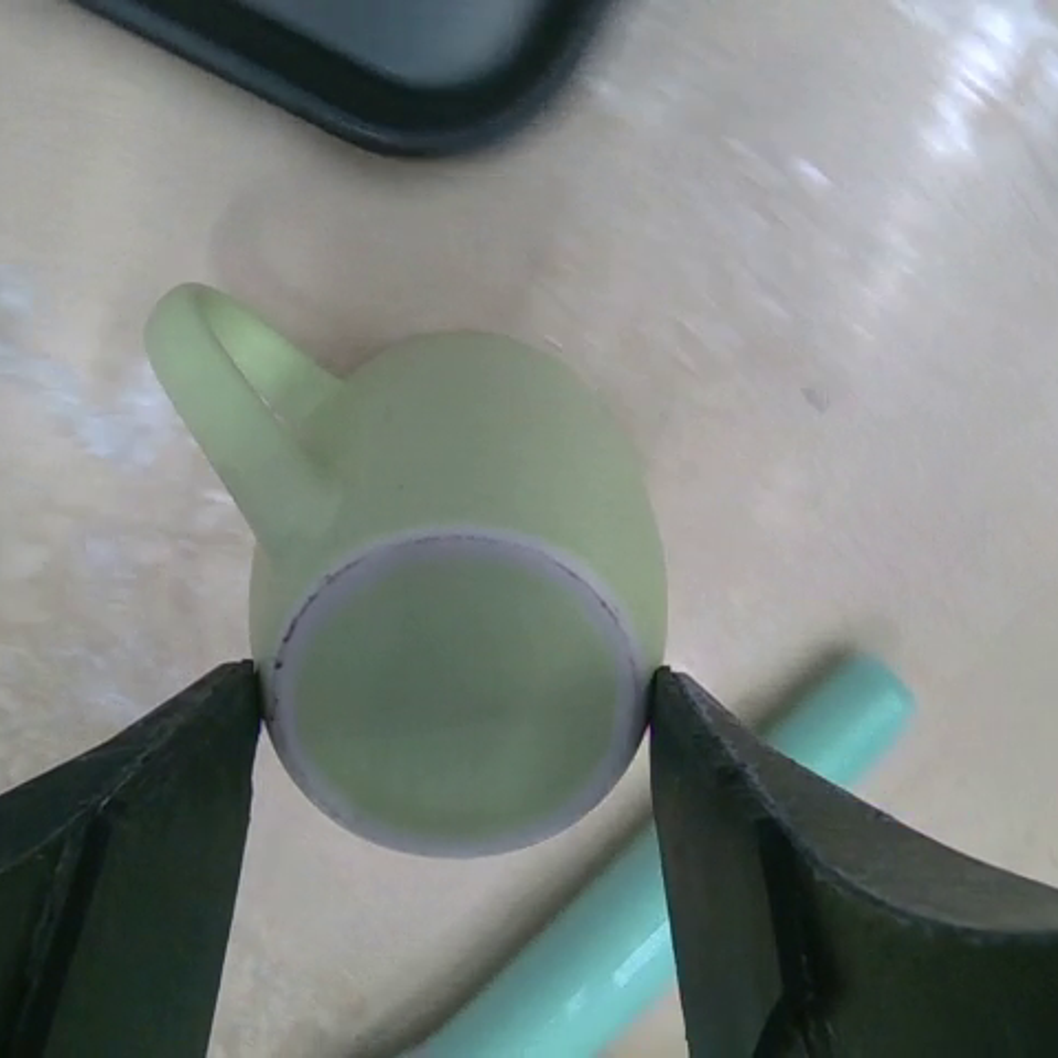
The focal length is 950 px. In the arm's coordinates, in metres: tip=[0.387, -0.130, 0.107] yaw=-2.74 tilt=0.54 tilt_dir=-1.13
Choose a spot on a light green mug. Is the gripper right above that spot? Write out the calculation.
Light green mug: pixel (435, 486)
Spot straight below the gripper: (455, 692)
Offset right in the picture ≈ -0.002 m
Offset up in the picture ≈ 0.034 m
Picture right, in the arm's axes = (cos(yaw), sin(yaw)) = (cos(-2.74), sin(-2.74)) = (-0.920, -0.391)
Picture up, in the arm's axes = (-sin(yaw), cos(yaw)) = (0.391, -0.920)
Move = offset right · picture right + offset up · picture up = -0.002 · (-0.920, -0.391) + 0.034 · (0.391, -0.920) = (0.015, -0.030) m
New position = tip + move = (0.387, -0.130) + (0.015, -0.030) = (0.402, -0.160) m
Length of the move = √(0.015² + (-0.030)²) = 0.034 m
Lined up (within 0.02 m)? 0.034 ≥ 0.02, so no
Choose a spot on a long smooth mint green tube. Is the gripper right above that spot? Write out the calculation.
Long smooth mint green tube: pixel (585, 979)
Spot straight below the gripper: (455, 692)
Offset right in the picture ≈ 0.030 m
Offset up in the picture ≈ -0.119 m
Picture right, in the arm's axes = (cos(yaw), sin(yaw)) = (cos(-2.74), sin(-2.74)) = (-0.920, -0.391)
Picture up, in the arm's axes = (-sin(yaw), cos(yaw)) = (0.391, -0.920)
Move = offset right · picture right + offset up · picture up = 0.030 · (-0.920, -0.391) + (-0.119) · (0.391, -0.920) = (-0.074, 0.098) m
New position = tip + move = (0.387, -0.130) + (-0.074, 0.098) = (0.313, -0.032) m
Length of the move = √((-0.074)² + 0.098²) = 0.123 m
Lined up (within 0.02 m)? 0.123 ≥ 0.02, so no
